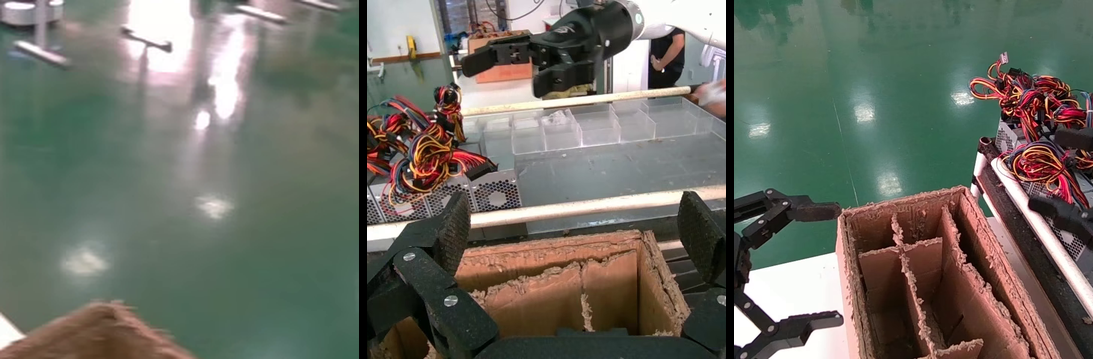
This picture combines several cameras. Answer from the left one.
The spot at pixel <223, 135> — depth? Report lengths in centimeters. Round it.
~334 cm
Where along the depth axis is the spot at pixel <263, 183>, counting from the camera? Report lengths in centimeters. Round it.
~291 cm
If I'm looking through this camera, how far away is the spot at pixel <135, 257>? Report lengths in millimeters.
~2292 mm
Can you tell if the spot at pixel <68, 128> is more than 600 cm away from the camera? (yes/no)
no
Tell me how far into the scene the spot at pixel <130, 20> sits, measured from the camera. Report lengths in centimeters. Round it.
~515 cm
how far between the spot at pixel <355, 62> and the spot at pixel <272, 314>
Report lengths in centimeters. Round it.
~304 cm
